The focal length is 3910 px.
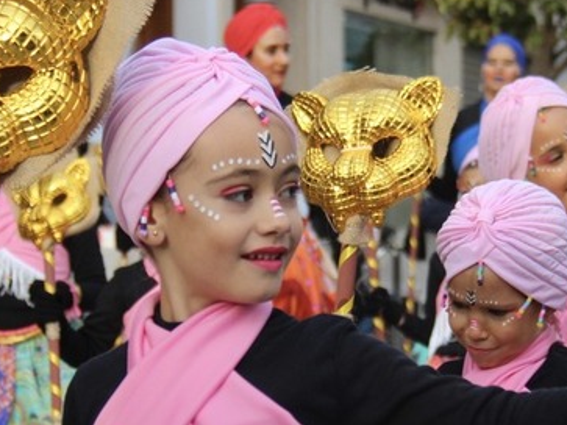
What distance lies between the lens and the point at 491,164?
1098 centimetres

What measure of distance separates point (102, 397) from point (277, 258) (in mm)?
393

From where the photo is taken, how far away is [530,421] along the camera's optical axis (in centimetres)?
574

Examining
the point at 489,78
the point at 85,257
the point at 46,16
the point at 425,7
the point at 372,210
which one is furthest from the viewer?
the point at 425,7

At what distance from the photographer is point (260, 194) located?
6.16 metres

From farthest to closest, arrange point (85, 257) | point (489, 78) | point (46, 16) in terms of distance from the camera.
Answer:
point (489, 78) → point (85, 257) → point (46, 16)

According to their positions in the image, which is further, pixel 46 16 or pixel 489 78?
pixel 489 78

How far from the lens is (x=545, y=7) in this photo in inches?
1210

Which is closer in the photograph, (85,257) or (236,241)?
(236,241)

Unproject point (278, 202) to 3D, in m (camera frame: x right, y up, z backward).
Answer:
(-0.01, 0.02, -6.20)

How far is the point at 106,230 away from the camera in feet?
71.5

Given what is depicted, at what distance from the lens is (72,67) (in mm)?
5908

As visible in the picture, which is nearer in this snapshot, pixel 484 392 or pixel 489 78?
pixel 484 392

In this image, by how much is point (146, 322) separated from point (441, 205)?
12213mm

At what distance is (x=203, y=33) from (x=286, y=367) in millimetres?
28811

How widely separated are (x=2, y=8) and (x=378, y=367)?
79 centimetres

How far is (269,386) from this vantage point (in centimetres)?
603

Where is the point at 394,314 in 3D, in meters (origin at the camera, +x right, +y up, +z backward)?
(0.34, -0.31, -11.99)

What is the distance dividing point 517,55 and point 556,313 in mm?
10364

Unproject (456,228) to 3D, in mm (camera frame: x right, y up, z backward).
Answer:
(383, -36, -8616)

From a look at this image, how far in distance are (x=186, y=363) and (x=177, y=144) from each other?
1.12 ft

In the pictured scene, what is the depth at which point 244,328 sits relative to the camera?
6082 mm

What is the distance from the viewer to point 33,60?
585cm
